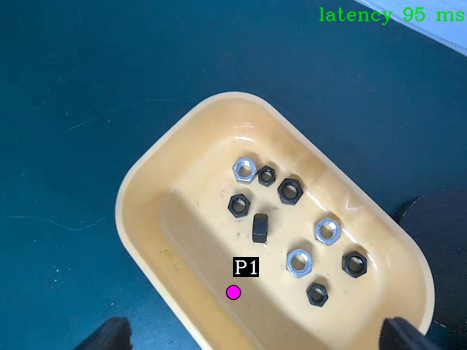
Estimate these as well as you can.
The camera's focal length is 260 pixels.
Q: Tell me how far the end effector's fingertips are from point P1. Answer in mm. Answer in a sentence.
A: From the end effector fingertips to point P1 it is 168 mm.
